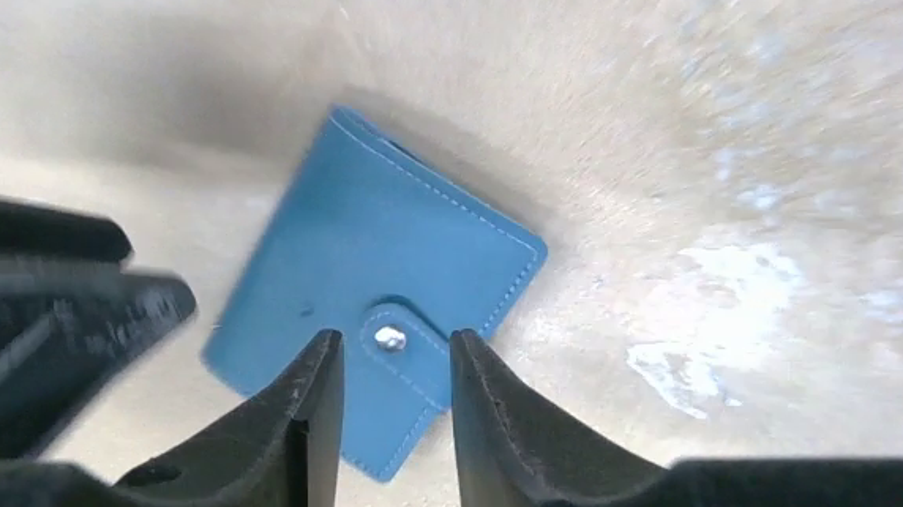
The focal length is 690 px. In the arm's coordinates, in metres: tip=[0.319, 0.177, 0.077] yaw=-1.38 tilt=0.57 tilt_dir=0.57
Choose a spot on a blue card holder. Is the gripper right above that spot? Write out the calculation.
Blue card holder: at (392, 264)
Spot straight below the gripper: (442, 256)
Error right in the image: about -0.016 m
Error up in the image: about -0.004 m
Image right, in the arm's axes = (cos(yaw), sin(yaw)) = (cos(-1.38), sin(-1.38)) = (0.190, -0.982)
Image up, in the arm's axes = (-sin(yaw), cos(yaw)) = (0.982, 0.190)
Move = error right * image right + error up * image up = -0.016 * (0.190, -0.982) + (-0.004) * (0.982, 0.190) = (-0.007, 0.015) m
Target = tip + move = (0.319, 0.177) + (-0.007, 0.015) = (0.312, 0.192) m
Length of the move = sqrt((-0.007)^2 + 0.015^2) = 0.017 m
Lined up (within 0.02 m)? 0.017 < 0.02, so yes
